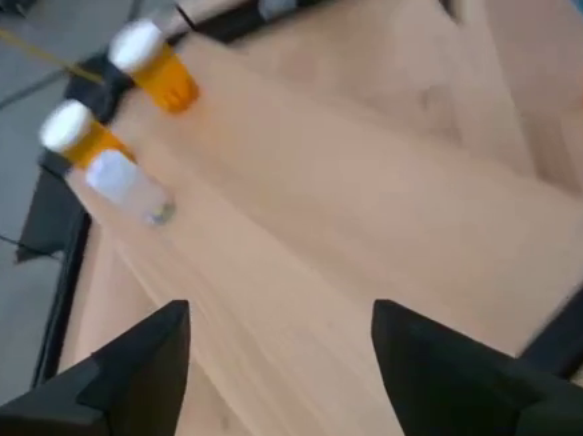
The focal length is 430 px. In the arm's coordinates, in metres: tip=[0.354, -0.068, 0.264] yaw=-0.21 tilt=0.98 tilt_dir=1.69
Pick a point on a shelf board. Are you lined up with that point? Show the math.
Shelf board: at (346, 228)
Going straight down, the gripper lands at: (382, 409)
Gap right in the picture ≈ -0.002 m
Gap up in the picture ≈ 0.103 m
Picture right, in the arm's axes = (cos(yaw), sin(yaw)) = (cos(-0.21), sin(-0.21)) = (0.978, -0.208)
Picture up, in the arm's axes = (-sin(yaw), cos(yaw)) = (0.208, 0.978)
Move = gap right × picture right + gap up × picture up = -0.002 × (0.978, -0.208) + 0.103 × (0.208, 0.978) = (0.019, 0.101) m
Target = tip + move = (0.354, -0.068) + (0.019, 0.101) = (0.373, 0.033) m
Distance to move = √(0.019² + 0.101²) = 0.103 m
Lined up (within 0.02 m)? 0.103 ≥ 0.02, so no
